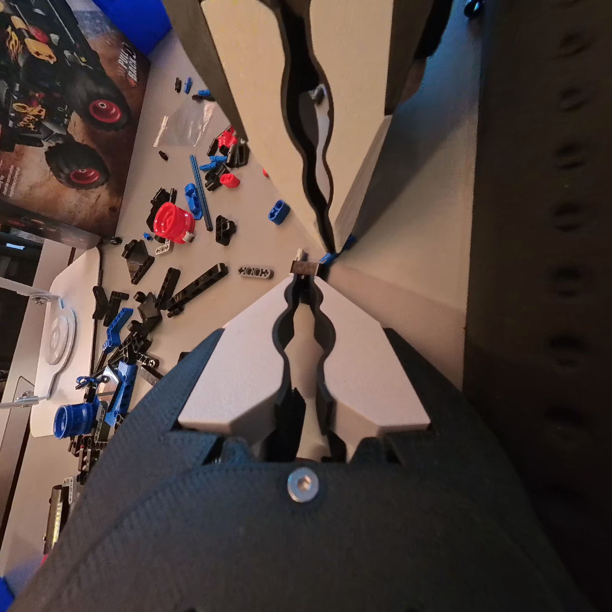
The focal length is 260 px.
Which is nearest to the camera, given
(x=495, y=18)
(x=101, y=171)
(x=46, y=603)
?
(x=46, y=603)

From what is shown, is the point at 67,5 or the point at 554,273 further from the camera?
the point at 67,5

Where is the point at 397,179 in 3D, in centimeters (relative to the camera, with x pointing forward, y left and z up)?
(13.8, -4.9, 6.8)

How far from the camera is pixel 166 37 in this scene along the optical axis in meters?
0.341

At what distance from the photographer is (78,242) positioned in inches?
12.32

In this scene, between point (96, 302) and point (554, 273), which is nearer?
point (554, 273)

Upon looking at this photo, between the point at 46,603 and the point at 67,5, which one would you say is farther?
the point at 67,5

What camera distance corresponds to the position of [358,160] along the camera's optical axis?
98mm

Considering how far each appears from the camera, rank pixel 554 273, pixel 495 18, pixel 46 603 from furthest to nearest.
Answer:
1. pixel 495 18
2. pixel 554 273
3. pixel 46 603

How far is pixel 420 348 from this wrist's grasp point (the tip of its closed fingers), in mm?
71

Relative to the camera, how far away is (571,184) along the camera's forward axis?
8.5 cm

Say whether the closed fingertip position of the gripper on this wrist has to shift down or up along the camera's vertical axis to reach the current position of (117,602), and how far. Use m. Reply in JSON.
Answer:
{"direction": "down", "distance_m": 0.058}

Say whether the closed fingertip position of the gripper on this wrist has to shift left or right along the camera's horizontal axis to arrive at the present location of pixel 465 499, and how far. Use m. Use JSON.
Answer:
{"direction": "right", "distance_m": 0.031}

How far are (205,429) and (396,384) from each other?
0.052m

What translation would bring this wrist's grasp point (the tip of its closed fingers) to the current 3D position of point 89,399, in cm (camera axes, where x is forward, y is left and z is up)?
(10.5, 21.7, -10.9)

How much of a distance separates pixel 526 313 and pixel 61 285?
517mm

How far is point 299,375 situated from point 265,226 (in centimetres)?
10.7

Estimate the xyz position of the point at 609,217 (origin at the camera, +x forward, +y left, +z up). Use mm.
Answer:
(79, -93, 27)

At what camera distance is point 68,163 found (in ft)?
0.893

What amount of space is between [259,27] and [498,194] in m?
0.103

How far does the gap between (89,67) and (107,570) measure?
1.468ft

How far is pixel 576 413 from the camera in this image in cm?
7.5

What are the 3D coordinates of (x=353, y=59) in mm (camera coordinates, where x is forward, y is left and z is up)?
(80, -15, 77)

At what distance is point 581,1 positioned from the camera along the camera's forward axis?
3.63 inches

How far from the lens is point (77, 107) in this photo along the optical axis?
0.913 feet

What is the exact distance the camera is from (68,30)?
269 mm

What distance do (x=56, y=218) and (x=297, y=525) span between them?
0.362 m
